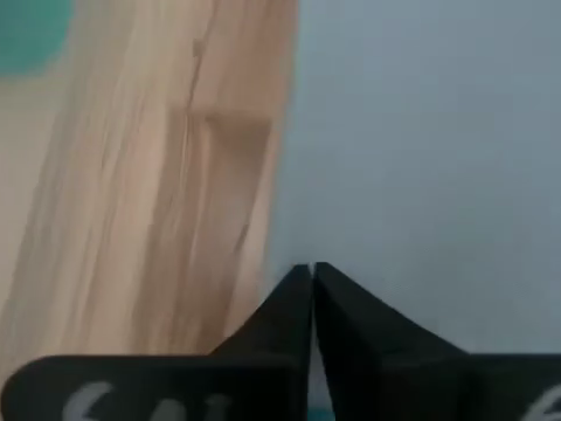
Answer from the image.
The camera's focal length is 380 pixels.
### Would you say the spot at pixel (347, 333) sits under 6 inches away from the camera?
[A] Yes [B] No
[A]

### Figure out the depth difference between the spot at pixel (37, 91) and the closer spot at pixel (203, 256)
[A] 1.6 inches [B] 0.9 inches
[B]

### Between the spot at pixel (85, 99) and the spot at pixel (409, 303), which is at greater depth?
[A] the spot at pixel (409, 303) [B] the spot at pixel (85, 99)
[B]

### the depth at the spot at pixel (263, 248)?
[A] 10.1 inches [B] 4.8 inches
[B]

